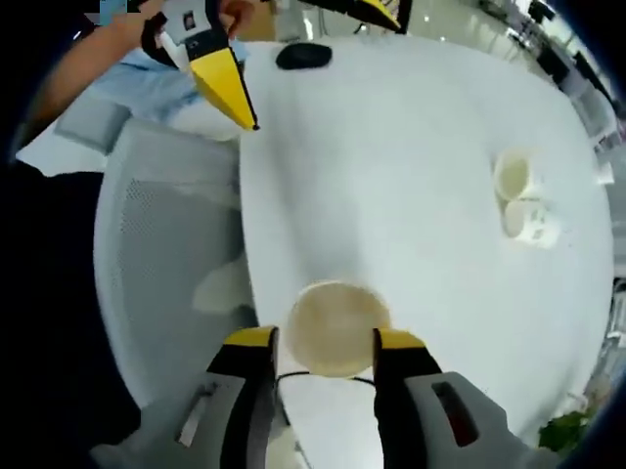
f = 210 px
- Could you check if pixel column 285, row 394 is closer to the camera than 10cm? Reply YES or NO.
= NO
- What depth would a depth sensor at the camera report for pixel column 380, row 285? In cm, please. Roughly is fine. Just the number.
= 22
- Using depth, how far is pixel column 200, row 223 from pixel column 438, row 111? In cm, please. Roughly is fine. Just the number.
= 38
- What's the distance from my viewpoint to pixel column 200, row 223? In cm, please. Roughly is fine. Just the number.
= 24
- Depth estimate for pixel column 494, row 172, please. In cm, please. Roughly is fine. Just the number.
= 22
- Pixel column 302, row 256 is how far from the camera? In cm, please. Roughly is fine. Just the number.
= 24
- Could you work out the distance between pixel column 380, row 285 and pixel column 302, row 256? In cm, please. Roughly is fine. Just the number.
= 9
